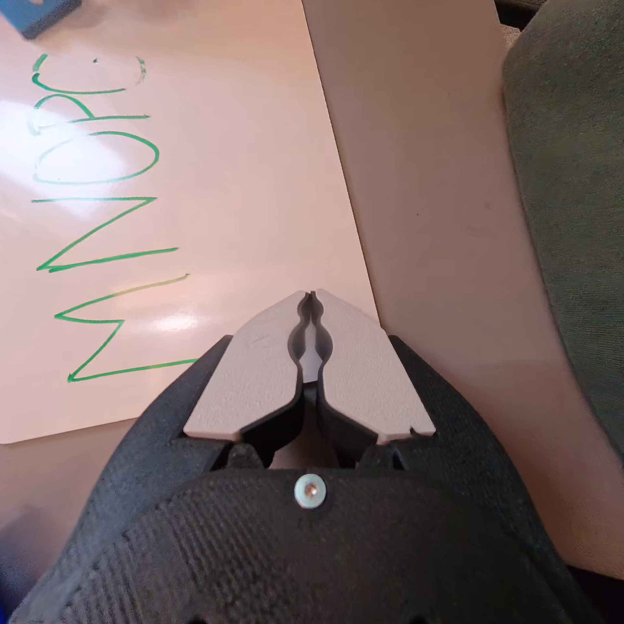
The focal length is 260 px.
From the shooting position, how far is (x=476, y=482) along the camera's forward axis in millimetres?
55

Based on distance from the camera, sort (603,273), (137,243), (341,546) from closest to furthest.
(341,546) < (603,273) < (137,243)

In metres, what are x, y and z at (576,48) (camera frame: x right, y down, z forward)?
(0.127, -0.126, 0.125)

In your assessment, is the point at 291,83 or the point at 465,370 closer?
the point at 465,370

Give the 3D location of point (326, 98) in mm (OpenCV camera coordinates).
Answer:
(9, -136, 167)

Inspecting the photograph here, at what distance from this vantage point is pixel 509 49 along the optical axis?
0.167 m

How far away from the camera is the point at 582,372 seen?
0.134m

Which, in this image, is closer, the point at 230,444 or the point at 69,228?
the point at 230,444

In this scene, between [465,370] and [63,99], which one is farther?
[63,99]

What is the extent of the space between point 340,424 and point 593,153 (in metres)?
0.176

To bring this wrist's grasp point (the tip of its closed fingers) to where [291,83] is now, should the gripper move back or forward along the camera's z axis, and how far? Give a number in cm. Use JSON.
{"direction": "forward", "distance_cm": 2.5}

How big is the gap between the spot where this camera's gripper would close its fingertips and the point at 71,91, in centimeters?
21.7

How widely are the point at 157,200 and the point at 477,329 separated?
20.2 centimetres

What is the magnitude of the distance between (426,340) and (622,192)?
106mm

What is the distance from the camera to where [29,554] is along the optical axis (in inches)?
5.29

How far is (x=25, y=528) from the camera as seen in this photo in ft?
0.448

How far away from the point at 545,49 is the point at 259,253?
18.7 centimetres

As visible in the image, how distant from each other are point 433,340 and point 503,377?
0.040 meters

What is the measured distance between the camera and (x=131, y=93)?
175 millimetres

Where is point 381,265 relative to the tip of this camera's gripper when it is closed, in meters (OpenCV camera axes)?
(0.040, -0.018, 0.005)

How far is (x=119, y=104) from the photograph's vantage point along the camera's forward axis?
6.83 inches

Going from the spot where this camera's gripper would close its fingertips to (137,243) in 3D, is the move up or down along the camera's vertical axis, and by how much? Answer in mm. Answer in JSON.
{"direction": "up", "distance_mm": 33}

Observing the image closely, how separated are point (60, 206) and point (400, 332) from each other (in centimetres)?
22.1

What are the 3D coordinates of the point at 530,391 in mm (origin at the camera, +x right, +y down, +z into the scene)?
(113, 41, 135)

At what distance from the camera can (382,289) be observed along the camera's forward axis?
147 mm

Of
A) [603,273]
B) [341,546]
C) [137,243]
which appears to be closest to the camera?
[341,546]

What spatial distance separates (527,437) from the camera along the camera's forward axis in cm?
13.2
